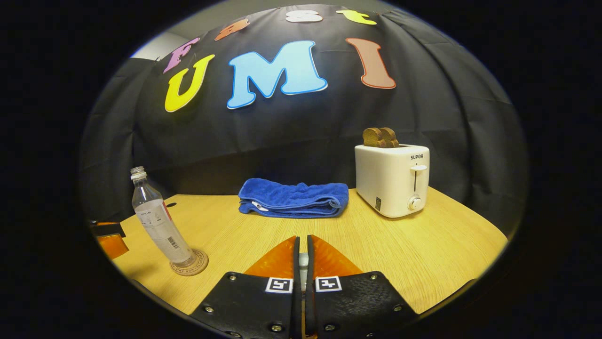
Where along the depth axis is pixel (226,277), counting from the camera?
5.9 cm
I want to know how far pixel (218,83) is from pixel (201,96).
9.1 cm
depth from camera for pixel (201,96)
42.8 cm
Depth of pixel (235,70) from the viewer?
40.6 cm
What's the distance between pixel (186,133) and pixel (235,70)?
34.3 cm
